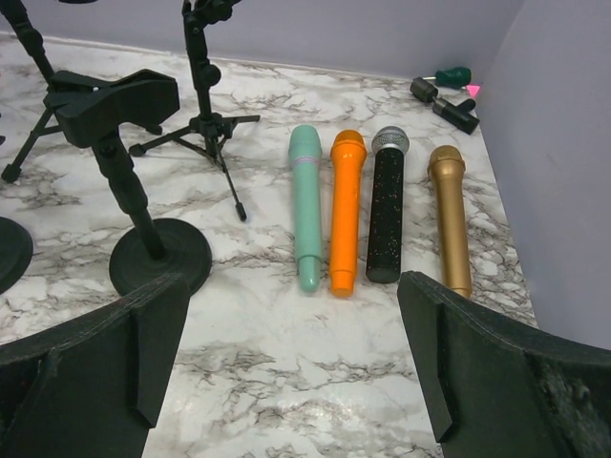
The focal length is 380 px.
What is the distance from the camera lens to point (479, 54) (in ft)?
2.083

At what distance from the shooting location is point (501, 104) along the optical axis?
0.601m

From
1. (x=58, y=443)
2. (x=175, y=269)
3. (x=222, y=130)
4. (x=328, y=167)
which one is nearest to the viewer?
(x=58, y=443)

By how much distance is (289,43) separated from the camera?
64.0 cm

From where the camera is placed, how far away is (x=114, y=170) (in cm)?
28.5

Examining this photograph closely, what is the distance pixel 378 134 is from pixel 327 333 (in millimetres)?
283

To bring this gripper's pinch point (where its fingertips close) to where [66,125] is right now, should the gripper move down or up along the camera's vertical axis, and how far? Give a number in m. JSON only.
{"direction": "up", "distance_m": 0.085}

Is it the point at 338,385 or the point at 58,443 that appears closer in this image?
the point at 58,443

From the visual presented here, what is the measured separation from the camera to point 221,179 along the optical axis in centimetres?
50.2

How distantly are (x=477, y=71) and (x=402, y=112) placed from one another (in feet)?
0.577

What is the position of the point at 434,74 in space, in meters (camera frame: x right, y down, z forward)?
(0.228, -0.281, 0.670)

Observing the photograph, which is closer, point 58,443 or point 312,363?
point 58,443

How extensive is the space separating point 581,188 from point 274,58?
1.678ft

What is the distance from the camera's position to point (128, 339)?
10.0 cm

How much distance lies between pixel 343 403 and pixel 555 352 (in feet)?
1.083

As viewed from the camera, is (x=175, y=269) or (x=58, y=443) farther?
(x=175, y=269)

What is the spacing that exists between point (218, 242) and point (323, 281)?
133 millimetres

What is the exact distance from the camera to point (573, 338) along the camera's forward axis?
0.403 metres

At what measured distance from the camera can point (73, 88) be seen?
0.245 metres

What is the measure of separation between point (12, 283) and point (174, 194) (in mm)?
197

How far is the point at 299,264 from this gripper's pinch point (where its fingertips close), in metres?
0.274

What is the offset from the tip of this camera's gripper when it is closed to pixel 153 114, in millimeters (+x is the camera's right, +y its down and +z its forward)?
(-106, -104, 121)

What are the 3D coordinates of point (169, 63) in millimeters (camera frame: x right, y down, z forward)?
(-236, -286, 633)

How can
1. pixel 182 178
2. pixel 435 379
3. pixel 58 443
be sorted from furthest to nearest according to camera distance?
pixel 182 178
pixel 435 379
pixel 58 443

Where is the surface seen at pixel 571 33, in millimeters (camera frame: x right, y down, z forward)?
(327, -245, 460)

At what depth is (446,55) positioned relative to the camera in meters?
0.641

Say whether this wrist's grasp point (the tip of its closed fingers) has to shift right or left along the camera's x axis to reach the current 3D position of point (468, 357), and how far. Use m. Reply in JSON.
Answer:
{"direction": "right", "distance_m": 0.044}
